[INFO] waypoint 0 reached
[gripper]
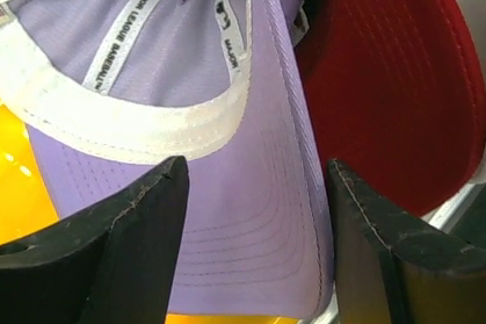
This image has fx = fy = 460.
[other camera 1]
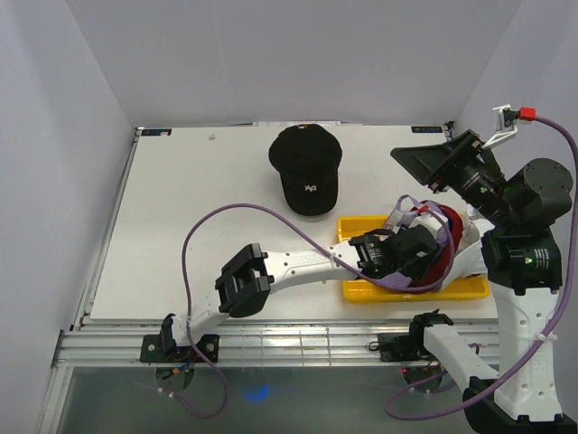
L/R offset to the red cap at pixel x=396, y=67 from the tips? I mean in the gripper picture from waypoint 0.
Right by 1.8 inches.
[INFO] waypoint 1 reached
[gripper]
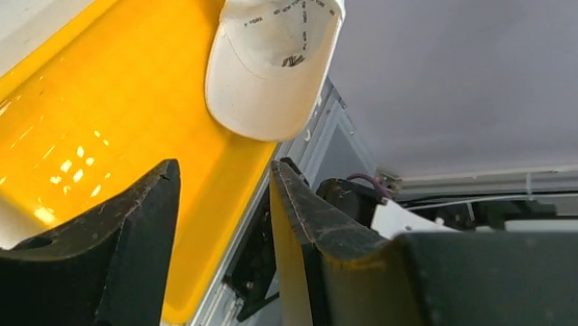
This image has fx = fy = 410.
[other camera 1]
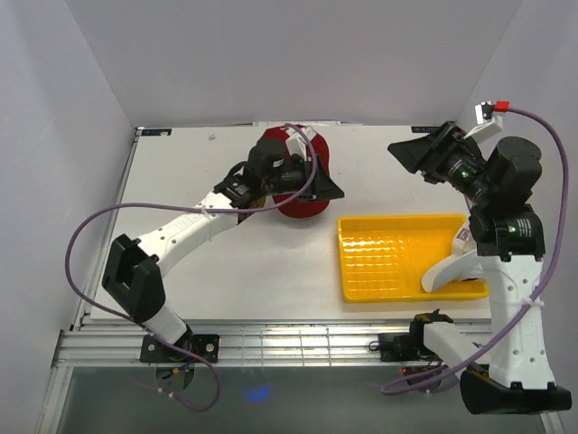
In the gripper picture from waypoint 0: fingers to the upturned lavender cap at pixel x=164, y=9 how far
4.8 inches.
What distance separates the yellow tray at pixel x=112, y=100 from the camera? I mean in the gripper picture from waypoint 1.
15.9 inches.
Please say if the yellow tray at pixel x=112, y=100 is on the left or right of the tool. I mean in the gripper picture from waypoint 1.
Left.
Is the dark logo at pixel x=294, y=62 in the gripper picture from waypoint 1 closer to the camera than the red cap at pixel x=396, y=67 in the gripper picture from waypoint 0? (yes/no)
No.
